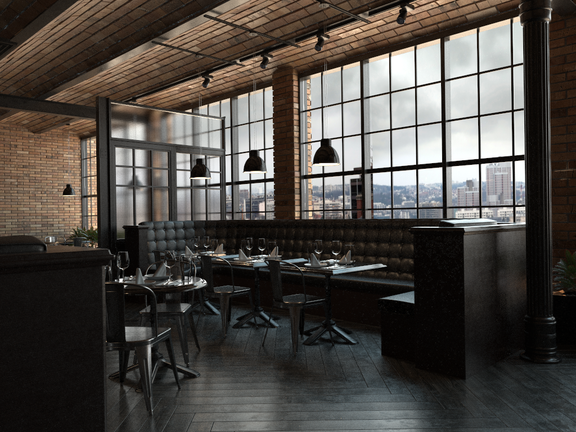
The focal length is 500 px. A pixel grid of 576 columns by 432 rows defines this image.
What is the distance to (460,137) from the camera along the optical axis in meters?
6.08

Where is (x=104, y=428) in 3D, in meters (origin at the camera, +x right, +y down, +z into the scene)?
(-0.66, 0.77, 1.79)

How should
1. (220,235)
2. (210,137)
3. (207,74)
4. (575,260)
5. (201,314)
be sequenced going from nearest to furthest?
1. (575,260)
2. (201,314)
3. (207,74)
4. (220,235)
5. (210,137)

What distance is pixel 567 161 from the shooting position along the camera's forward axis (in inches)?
200

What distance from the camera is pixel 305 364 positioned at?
422cm

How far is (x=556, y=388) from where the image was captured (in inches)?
141

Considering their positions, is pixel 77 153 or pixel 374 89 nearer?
pixel 374 89

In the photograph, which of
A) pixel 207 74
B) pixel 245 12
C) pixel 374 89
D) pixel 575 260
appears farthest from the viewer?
pixel 207 74

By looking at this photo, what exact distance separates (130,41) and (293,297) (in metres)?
4.01

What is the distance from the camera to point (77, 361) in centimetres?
173

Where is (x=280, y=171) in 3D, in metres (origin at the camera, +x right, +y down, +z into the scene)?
(-0.12, -0.71, 8.01)

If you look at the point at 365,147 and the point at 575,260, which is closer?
the point at 575,260

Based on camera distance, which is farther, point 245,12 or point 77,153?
point 77,153

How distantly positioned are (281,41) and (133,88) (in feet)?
12.4

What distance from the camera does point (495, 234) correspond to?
166 inches

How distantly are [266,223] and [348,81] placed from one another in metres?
2.45

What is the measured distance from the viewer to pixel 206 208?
29.0 ft

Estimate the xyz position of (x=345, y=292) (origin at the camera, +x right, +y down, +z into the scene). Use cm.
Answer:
(68, 92, 595)

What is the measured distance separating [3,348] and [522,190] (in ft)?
17.6

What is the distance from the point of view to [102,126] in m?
7.50

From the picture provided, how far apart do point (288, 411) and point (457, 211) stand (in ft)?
12.5

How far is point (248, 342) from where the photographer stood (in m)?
5.00

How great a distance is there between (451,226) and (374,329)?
6.21 ft
